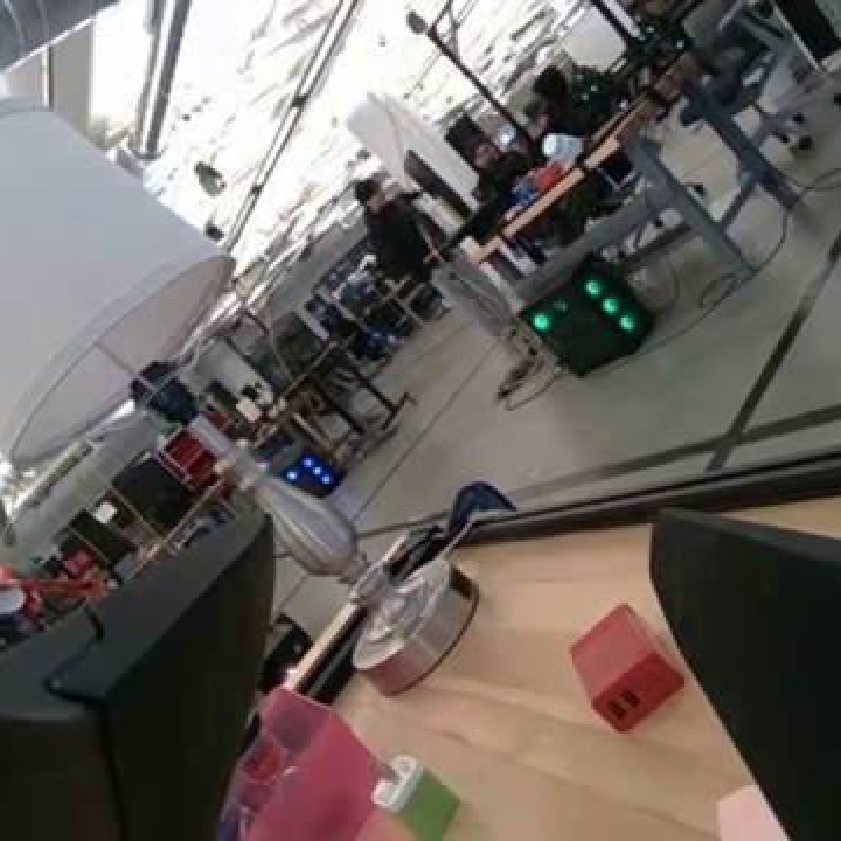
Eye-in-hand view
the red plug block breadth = 1.8 in.
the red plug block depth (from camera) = 15.5 in.
